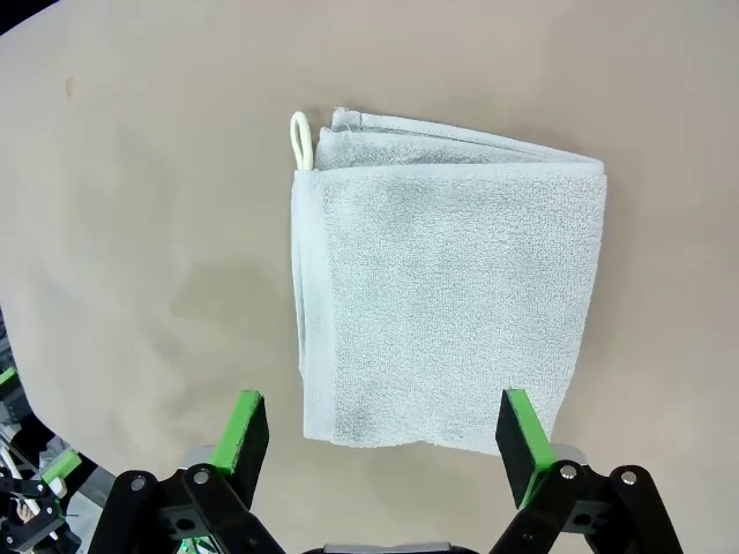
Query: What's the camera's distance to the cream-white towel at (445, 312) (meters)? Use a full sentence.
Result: In this image, the depth of the cream-white towel at (445, 312) is roughly 0.234 m.
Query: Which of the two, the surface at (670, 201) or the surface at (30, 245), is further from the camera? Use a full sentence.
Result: Between the surface at (670, 201) and the surface at (30, 245), the one lying at greater depth is the surface at (30, 245).
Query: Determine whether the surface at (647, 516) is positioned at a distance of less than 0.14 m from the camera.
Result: yes
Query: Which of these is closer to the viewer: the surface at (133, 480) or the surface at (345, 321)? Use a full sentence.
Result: In the comparison between the surface at (133, 480) and the surface at (345, 321), the closer to the camera is the surface at (133, 480).
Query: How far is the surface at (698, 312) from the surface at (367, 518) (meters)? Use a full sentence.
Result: The surface at (698, 312) and the surface at (367, 518) are 0.312 m apart.
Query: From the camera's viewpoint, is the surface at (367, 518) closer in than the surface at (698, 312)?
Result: no
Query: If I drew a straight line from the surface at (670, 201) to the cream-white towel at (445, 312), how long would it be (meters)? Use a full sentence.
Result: The distance from the surface at (670, 201) to the cream-white towel at (445, 312) is 0.149 m.
